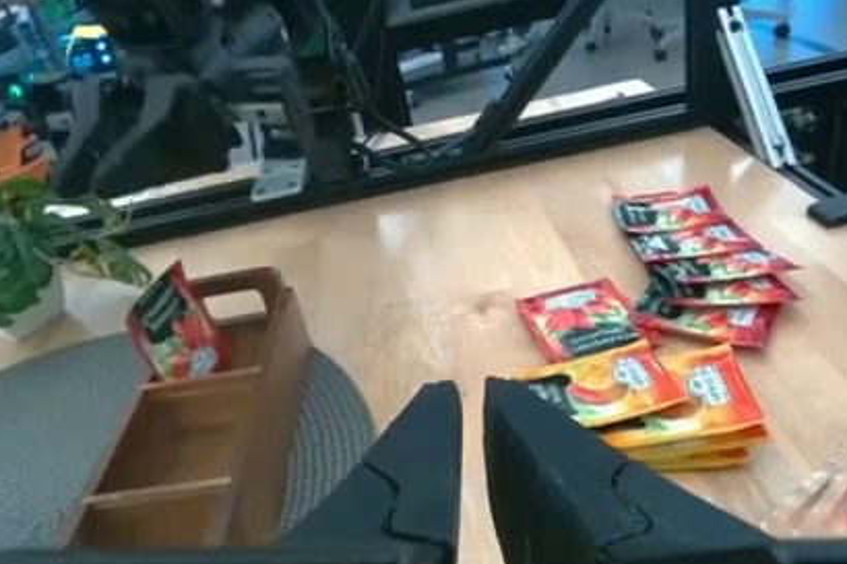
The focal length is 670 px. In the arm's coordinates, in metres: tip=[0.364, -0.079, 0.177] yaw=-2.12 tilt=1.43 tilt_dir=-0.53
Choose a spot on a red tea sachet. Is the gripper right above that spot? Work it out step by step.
Red tea sachet: at (178, 337)
Where the gripper would land: below the image
Gap right in the image ≈ -0.166 m
Gap up in the image ≈ 0.244 m
Image right, in the arm's axes = (cos(yaw), sin(yaw)) = (cos(-2.12), sin(-2.12)) = (-0.522, -0.853)
Image up, in the arm's axes = (-sin(yaw), cos(yaw)) = (0.853, -0.522)
Move = gap right × image right + gap up × image up = -0.166 × (-0.522, -0.853) + 0.244 × (0.853, -0.522) = (0.295, 0.014) m
New position = tip + move = (0.364, -0.079) + (0.295, 0.014) = (0.659, -0.065) m
Distance to move = √(0.295² + 0.014²) = 0.295 m
Lined up (within 0.02 m)? 0.295 ≥ 0.02, so no
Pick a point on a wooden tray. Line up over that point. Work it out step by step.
Wooden tray: at (186, 490)
Where the gripper would land: below the image
Gap right in the image ≈ -0.129 m
Gap up in the image ≈ 0.126 m
Image right, in the arm's axes = (cos(yaw), sin(yaw)) = (cos(-2.12), sin(-2.12)) = (-0.522, -0.853)
Image up, in the arm's axes = (-sin(yaw), cos(yaw)) = (0.853, -0.522)
Move = gap right × image right + gap up × image up = -0.129 × (-0.522, -0.853) + 0.126 × (0.853, -0.522) = (0.175, 0.044) m
New position = tip + move = (0.364, -0.079) + (0.175, 0.044) = (0.539, -0.035) m
Distance to move = √(0.175² + 0.044²) = 0.180 m
Lined up to begin with (within 0.02 m)? 0.180 ≥ 0.02, so no
